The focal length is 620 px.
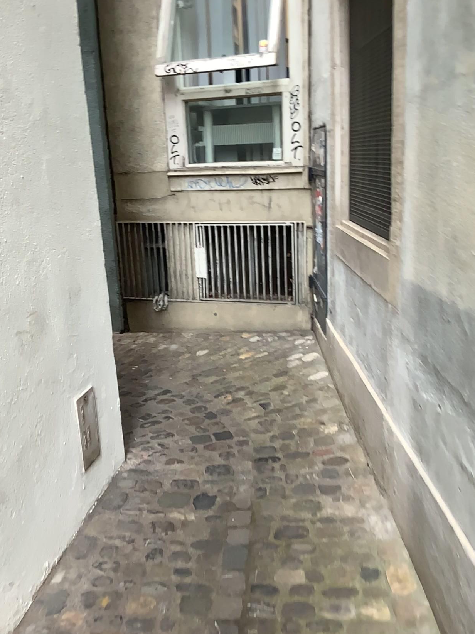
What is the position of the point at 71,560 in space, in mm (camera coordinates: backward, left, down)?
(-2175, 582, 855)

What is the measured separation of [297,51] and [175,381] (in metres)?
2.27

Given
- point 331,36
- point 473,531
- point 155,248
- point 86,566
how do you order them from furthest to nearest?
1. point 155,248
2. point 331,36
3. point 86,566
4. point 473,531

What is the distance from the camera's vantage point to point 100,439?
8.45 feet

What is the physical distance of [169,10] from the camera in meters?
4.20

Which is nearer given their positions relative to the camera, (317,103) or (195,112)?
(317,103)

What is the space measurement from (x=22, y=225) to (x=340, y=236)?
1736mm

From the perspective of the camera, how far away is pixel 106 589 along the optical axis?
204 centimetres

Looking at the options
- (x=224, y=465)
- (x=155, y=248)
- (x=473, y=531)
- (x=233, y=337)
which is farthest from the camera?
(x=155, y=248)

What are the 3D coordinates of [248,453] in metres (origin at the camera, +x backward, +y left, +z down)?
(-2.86, -0.05, 0.63)

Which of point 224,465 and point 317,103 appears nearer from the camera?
point 224,465

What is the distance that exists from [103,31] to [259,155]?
1448 millimetres

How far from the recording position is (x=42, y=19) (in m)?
2.08

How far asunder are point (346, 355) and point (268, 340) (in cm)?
131

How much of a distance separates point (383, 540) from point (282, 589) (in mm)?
425

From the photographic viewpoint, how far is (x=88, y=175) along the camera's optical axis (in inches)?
97.6

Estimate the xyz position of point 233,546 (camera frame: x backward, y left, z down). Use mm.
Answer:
(-2231, 14, 827)

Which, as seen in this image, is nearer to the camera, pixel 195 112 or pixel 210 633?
pixel 210 633

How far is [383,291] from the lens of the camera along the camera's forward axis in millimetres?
2325

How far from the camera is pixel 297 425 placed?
3.11m

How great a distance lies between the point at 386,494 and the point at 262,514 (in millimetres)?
486

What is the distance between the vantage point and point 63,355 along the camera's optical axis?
7.32ft

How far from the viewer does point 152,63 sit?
14.0 feet
